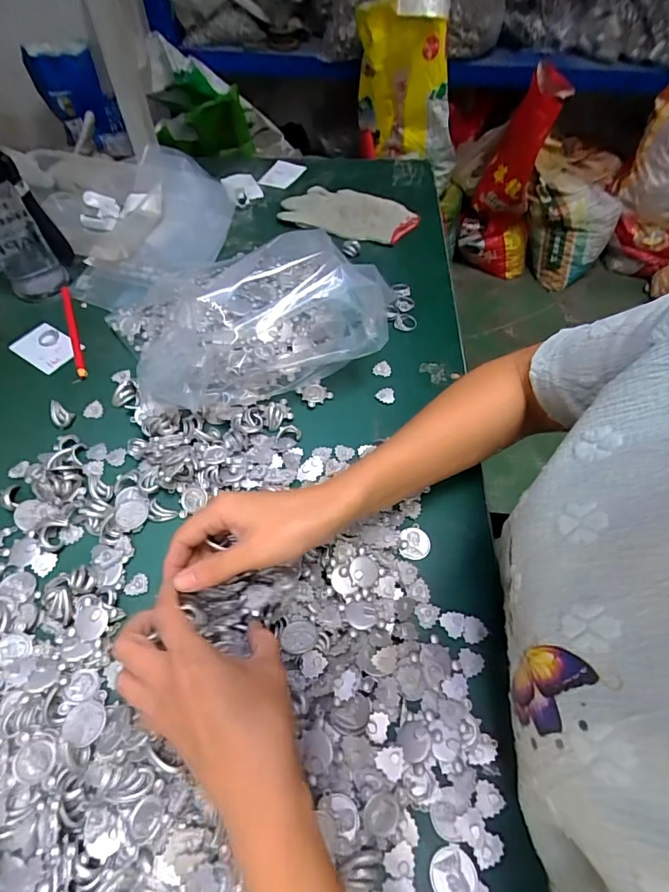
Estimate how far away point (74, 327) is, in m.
0.553
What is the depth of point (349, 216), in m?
0.671
